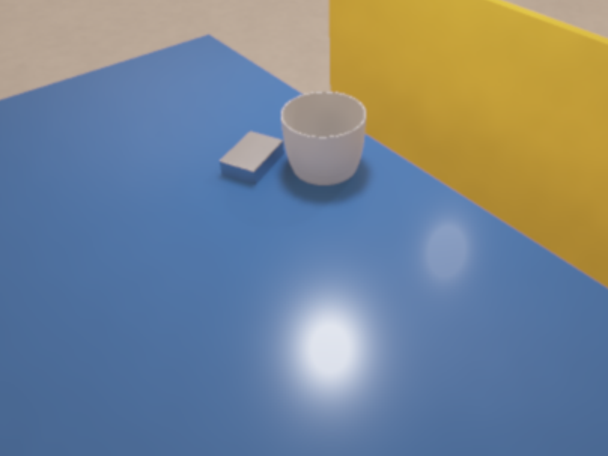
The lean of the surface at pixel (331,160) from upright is 5°.
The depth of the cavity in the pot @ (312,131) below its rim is 80 mm.
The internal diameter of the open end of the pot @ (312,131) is 113 mm.
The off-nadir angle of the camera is 46°.
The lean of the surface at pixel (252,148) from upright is 90°.
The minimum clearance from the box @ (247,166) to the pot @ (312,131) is 13 mm.
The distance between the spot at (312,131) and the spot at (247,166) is 122 mm.
